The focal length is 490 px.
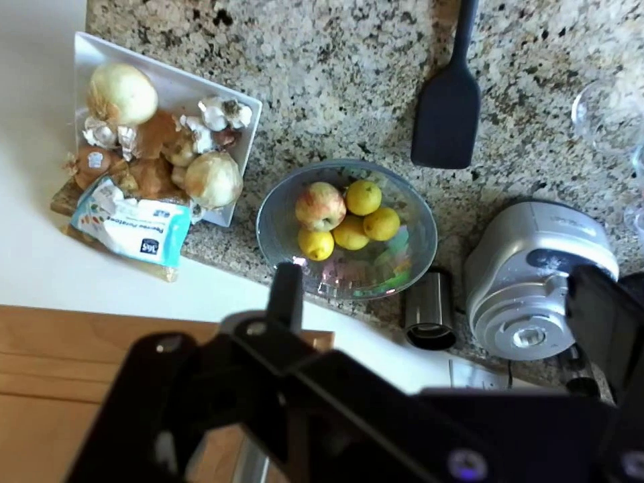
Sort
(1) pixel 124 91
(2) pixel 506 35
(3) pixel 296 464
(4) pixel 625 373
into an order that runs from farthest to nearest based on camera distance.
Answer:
(1) pixel 124 91 > (2) pixel 506 35 > (4) pixel 625 373 > (3) pixel 296 464

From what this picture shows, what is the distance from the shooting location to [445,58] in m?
0.68

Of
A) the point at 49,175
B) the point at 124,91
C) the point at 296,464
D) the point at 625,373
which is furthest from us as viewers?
the point at 49,175

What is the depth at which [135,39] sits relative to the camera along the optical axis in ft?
2.42

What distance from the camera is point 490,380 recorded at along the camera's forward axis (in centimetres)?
95.6

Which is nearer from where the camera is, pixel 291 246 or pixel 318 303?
pixel 291 246

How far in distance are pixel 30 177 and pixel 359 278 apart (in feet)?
1.96

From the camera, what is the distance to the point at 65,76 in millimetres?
1076

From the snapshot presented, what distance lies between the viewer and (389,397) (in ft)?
0.28

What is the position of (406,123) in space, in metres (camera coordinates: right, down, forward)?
(0.132, -0.184, 0.761)

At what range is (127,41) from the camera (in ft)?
2.44

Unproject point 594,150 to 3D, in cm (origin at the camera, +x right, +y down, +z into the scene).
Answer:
(42.3, -14.1, 74.4)

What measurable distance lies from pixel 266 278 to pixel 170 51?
40.4 cm

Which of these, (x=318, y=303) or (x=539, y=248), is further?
(x=318, y=303)

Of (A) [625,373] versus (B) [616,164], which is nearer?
(A) [625,373]

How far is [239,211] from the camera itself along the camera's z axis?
0.93 metres

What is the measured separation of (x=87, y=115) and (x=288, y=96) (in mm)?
313

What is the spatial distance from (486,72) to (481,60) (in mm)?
20

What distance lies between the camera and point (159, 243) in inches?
32.28

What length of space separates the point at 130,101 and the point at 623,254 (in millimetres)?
864

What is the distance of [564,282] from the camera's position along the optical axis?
2.431 feet

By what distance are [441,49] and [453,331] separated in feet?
1.56

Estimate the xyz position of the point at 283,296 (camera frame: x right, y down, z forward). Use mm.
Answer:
(-10, 15, 135)
